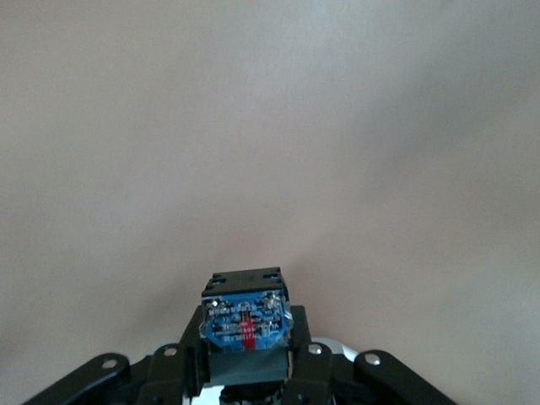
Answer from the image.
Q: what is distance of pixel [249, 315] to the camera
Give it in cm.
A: ~13 centimeters
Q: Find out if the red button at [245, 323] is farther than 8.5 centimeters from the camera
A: yep
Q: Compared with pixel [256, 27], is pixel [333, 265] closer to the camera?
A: nope
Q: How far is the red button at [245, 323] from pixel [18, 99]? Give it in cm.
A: ~37 centimeters
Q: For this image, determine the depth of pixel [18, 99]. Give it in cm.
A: ~34 centimeters
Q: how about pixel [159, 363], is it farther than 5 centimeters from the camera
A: yep
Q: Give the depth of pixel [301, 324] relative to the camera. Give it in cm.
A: ~14 centimeters
